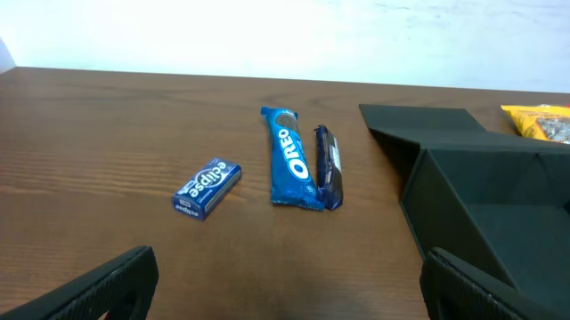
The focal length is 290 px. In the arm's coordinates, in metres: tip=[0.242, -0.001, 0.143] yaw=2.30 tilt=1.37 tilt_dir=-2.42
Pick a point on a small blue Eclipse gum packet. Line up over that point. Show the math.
Small blue Eclipse gum packet: pixel (199, 196)
Spot straight below the gripper: below the image
Gap right in the image ≈ -0.084 m
Gap up in the image ≈ 0.155 m
Image right, in the arm's axes = (cos(yaw), sin(yaw)) = (cos(2.30), sin(2.30)) = (-0.666, 0.746)
Image up, in the arm's axes = (-sin(yaw), cos(yaw)) = (-0.746, -0.666)
Move = gap right * image right + gap up * image up = -0.084 * (-0.666, 0.746) + 0.155 * (-0.746, -0.666) = (-0.060, -0.166) m
New position = tip + move = (0.242, -0.001) + (-0.060, -0.166) = (0.182, -0.167) m
Length of the move = sqrt((-0.060)^2 + (-0.166)^2) = 0.177 m
Lined up already (within 0.02 m)? 0.177 >= 0.02, so no
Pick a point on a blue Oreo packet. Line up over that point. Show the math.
Blue Oreo packet: pixel (294, 190)
Spot straight below the gripper: below the image
Gap right in the image ≈ 0.013 m
Gap up in the image ≈ 0.164 m
Image right, in the arm's axes = (cos(yaw), sin(yaw)) = (cos(2.30), sin(2.30)) = (-0.666, 0.746)
Image up, in the arm's axes = (-sin(yaw), cos(yaw)) = (-0.746, -0.666)
Move = gap right * image right + gap up * image up = 0.013 * (-0.666, 0.746) + 0.164 * (-0.746, -0.666) = (-0.131, -0.100) m
New position = tip + move = (0.242, -0.001) + (-0.131, -0.100) = (0.111, -0.101) m
Length of the move = sqrt((-0.131)^2 + (-0.100)^2) = 0.165 m
Lined up already (within 0.02 m)? 0.165 >= 0.02, so no
